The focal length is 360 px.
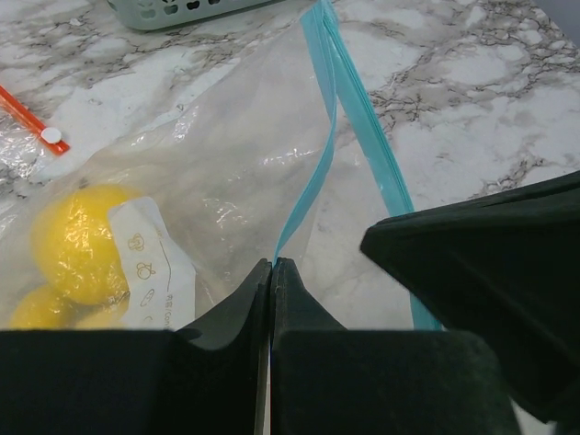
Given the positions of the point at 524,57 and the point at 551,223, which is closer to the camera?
the point at 551,223

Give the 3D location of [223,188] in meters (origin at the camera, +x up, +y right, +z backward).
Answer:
(0.026, -0.058, -0.319)

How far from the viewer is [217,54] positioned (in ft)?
1.22

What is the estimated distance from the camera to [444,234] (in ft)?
0.38

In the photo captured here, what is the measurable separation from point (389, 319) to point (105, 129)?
0.992ft

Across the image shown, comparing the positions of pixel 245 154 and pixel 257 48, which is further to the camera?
pixel 257 48

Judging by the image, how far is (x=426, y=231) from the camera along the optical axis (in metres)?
0.12

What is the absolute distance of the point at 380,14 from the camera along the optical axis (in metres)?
0.42

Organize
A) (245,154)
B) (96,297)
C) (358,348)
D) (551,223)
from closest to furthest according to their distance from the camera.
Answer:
(358,348) < (551,223) < (96,297) < (245,154)

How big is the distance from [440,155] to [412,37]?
15.4 centimetres

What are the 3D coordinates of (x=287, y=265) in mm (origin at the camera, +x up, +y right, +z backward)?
(-18, -1, -132)

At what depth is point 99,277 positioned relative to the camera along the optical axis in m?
0.20

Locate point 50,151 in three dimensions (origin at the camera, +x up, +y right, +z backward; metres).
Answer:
(0.058, -0.212, -0.317)

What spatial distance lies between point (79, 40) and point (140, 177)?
173 mm

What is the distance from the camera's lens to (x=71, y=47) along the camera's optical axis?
0.36 meters

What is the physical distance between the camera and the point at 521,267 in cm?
10.3

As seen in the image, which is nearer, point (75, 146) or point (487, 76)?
point (75, 146)

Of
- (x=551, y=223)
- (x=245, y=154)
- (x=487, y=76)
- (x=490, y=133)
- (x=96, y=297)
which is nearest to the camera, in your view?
(x=551, y=223)

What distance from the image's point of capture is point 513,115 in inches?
15.10

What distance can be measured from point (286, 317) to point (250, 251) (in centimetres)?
22.1

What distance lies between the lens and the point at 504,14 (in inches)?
17.21

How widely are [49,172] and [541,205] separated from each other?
35.2 centimetres

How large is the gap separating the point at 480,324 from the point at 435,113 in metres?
0.31
